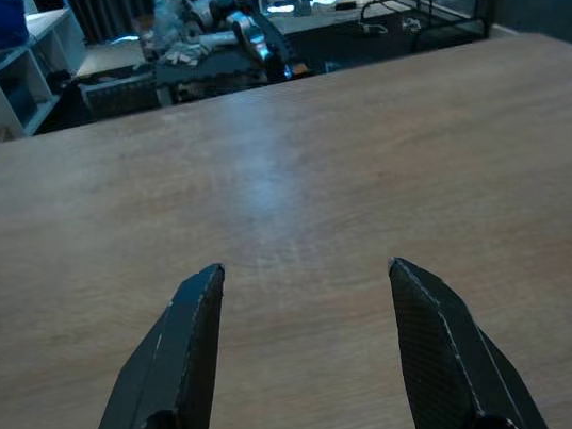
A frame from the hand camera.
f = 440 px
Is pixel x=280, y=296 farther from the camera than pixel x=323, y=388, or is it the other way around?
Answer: pixel x=280, y=296
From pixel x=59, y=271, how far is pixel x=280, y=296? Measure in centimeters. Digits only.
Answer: 16.4
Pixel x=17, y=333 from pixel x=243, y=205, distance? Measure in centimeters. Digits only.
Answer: 17.2
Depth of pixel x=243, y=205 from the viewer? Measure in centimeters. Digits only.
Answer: 33.8
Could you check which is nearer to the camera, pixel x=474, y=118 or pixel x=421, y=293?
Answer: pixel x=421, y=293
